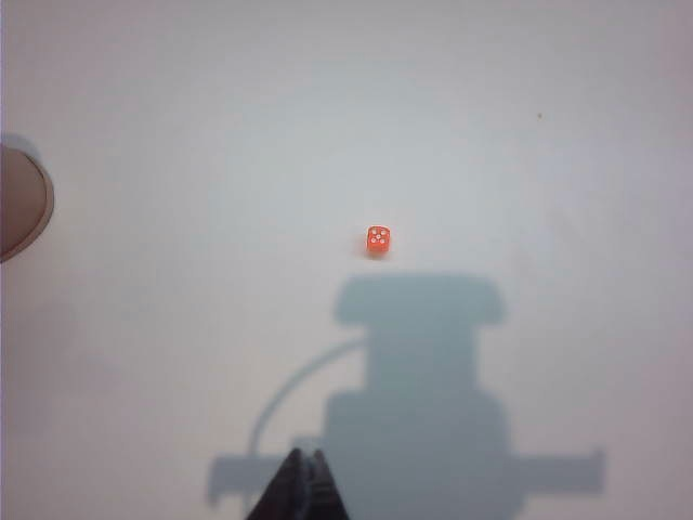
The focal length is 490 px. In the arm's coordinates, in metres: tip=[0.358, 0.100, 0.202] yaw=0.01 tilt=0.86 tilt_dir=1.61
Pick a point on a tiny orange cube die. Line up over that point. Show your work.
Tiny orange cube die: pixel (379, 233)
Spot straight below the gripper: (348, 429)
Gap right in the image ≈ 0.015 m
Gap up in the image ≈ 0.101 m
Image right, in the arm's axes = (cos(yaw), sin(yaw)) = (cos(0.01), sin(0.01)) = (1.000, 0.010)
Image up, in the arm's axes = (-sin(yaw), cos(yaw)) = (-0.010, 1.000)
Move = gap right · image right + gap up · image up = 0.015 · (1.000, 0.010) + 0.101 · (-0.010, 1.000) = (0.014, 0.101) m
New position = tip + move = (0.358, 0.100) + (0.014, 0.101) = (0.372, 0.201) m
Length of the move = √(0.014² + 0.101²) = 0.102 m
Already lined up (within 0.02 m)? 0.102 ≥ 0.02, so no
